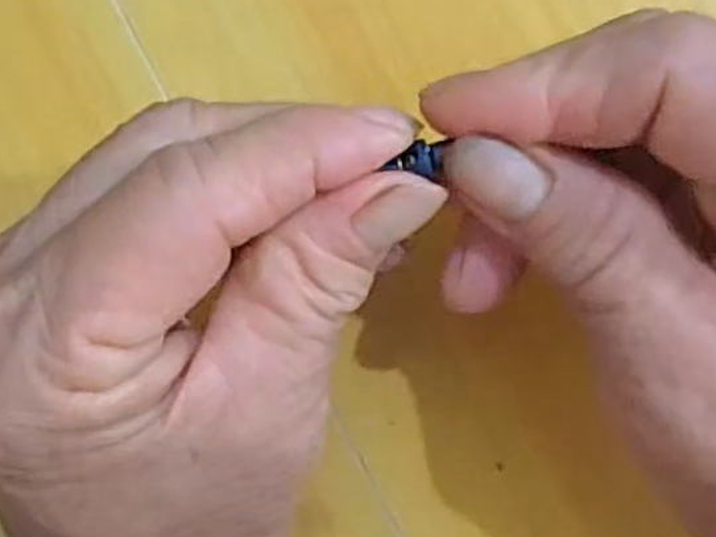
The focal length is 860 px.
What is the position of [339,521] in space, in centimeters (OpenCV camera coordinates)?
(-0.5, 6.3, 22.8)

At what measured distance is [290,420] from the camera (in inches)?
5.97

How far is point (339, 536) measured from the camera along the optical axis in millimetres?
228

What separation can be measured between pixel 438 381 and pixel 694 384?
9.0 centimetres

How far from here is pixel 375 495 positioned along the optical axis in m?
0.226

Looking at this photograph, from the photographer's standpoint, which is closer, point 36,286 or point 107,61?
point 36,286

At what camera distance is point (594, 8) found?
210 millimetres

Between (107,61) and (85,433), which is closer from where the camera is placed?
(85,433)

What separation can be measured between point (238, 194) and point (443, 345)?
0.099 m

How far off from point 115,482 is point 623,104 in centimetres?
10.2

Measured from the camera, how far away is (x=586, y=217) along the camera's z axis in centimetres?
15.0

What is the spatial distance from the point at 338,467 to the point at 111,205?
11.3 centimetres

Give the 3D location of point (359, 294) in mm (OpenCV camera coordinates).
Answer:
(0, 4, 158)

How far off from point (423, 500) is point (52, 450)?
0.112 meters

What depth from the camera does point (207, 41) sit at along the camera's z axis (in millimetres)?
218

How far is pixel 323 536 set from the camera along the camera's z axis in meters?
0.229

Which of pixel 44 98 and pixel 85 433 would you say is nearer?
pixel 85 433

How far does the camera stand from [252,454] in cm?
15.0

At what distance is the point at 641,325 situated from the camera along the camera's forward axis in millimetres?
143

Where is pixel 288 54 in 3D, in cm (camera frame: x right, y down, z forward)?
(-1.8, -5.5, 21.7)

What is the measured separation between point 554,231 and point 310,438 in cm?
5.6
